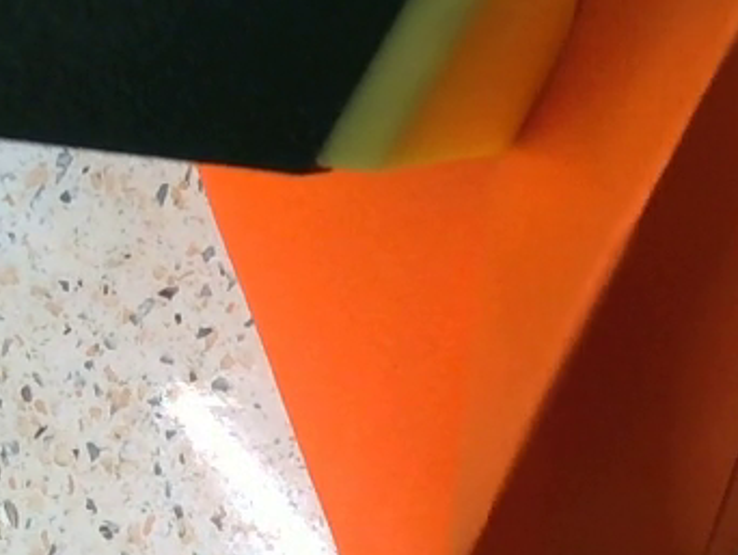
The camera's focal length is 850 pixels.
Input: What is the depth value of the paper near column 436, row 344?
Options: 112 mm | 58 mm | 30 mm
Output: 112 mm
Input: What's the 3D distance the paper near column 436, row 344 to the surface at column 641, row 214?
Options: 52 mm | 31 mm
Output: 31 mm
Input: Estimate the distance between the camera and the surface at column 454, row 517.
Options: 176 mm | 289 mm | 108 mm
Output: 108 mm
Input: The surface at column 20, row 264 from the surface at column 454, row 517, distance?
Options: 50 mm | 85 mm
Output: 85 mm
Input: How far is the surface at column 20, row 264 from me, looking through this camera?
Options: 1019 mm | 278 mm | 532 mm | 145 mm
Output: 145 mm
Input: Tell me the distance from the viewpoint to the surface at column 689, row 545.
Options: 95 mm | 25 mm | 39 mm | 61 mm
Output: 95 mm
